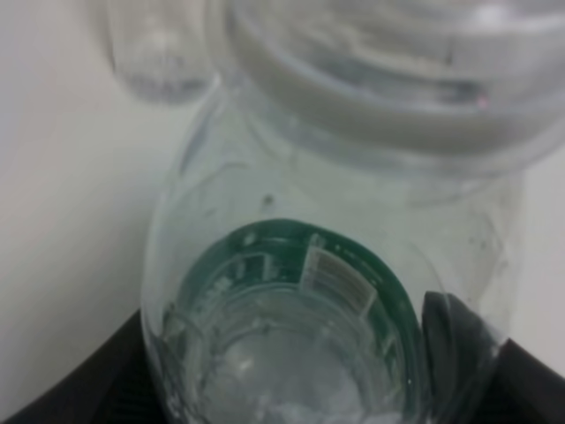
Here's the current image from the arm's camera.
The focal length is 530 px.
Input: Need the closer of the spot at (x=524, y=309) and the spot at (x=37, y=357) to the camera.
Output: The spot at (x=37, y=357) is in front.
Input: What is the depth value of the spot at (x=191, y=63) (inches)?
Output: 11.0 inches from the camera.
Input: What is the depth value of the spot at (x=93, y=289) (inches)?
Output: It's about 8.0 inches away.
Input: From where this photo was taken, how far away is the spot at (x=88, y=147) (inches)?
Output: Depth: 9.9 inches.
Input: What's the z-distance of the spot at (x=137, y=271) from the camera (inches)?
Output: Approximately 8.4 inches.
Input: What distance separates the spot at (x=134, y=35) from the camera (inches)?
Output: Close to 10.6 inches.
